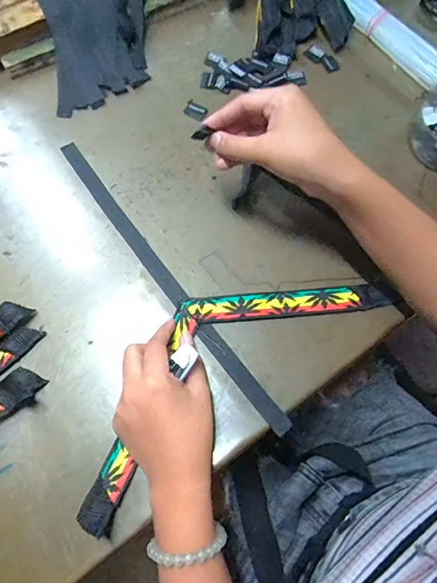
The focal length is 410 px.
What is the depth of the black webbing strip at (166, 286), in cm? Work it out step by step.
Edges: (62, 146), (286, 432)
Actual size ≈ 35.7 cm
Size in the image = √((286 − 62)² + (432 − 146)²) = 363 px
Distance from the camera = focal length × actual size ÷ size in the image = 410 × 35.7 ÷ 363 = 40.3 cm
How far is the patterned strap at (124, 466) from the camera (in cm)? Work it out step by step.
Edges: (85, 532), (382, 287)
Actual size ≈ 35.1 cm
Size in the image = √((382 − 85)² + (532 − 287)²) = 385 px
Distance from the camera = focal length × actual size ÷ size in the image = 410 × 35.1 ÷ 385 = 37.4 cm
